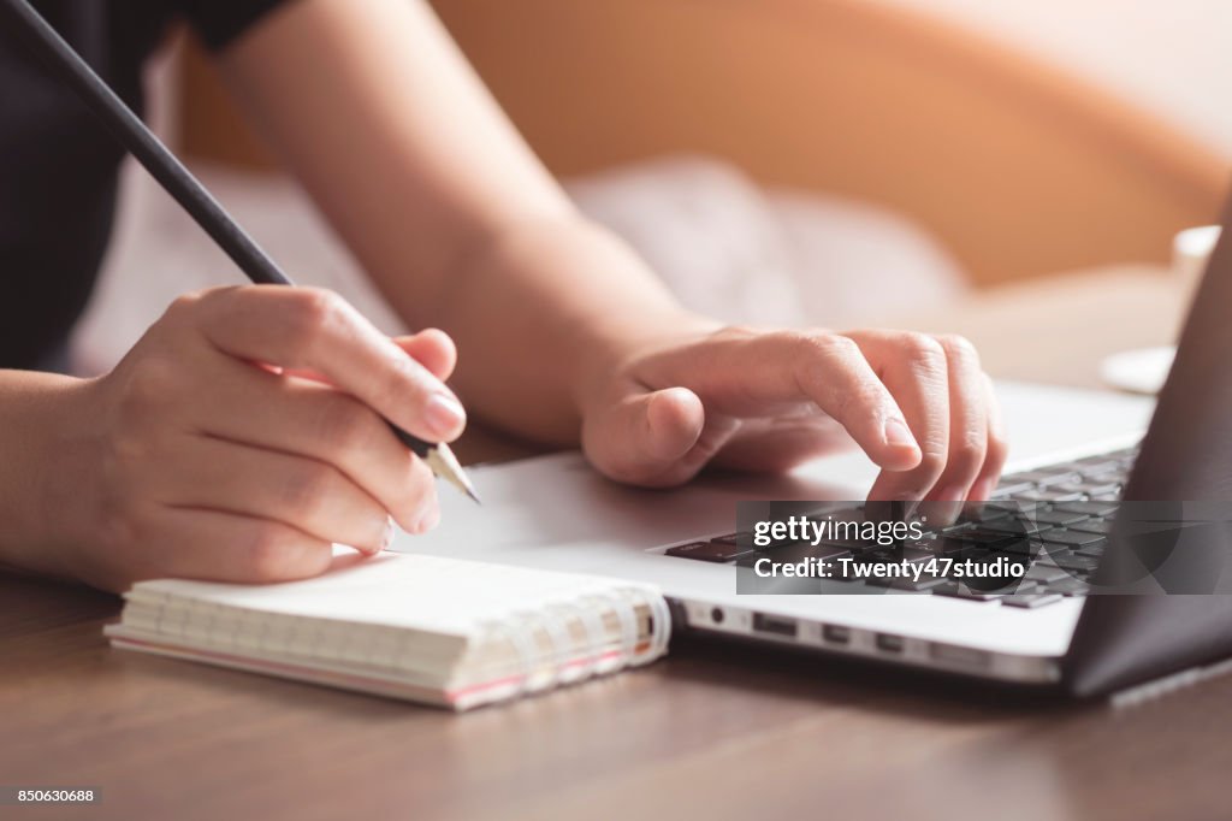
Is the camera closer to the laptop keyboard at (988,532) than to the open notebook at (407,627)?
No.
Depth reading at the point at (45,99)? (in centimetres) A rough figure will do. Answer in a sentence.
I'd say 105 centimetres.
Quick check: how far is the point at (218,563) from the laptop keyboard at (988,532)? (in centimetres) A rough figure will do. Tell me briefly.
Close to 24 centimetres.
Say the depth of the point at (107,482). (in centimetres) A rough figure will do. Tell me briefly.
Around 67 centimetres.
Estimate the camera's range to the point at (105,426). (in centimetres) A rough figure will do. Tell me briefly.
Roughly 68 centimetres from the viewpoint.
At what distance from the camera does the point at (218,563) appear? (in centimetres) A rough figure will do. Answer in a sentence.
The camera is 65 centimetres from the point at (218,563).
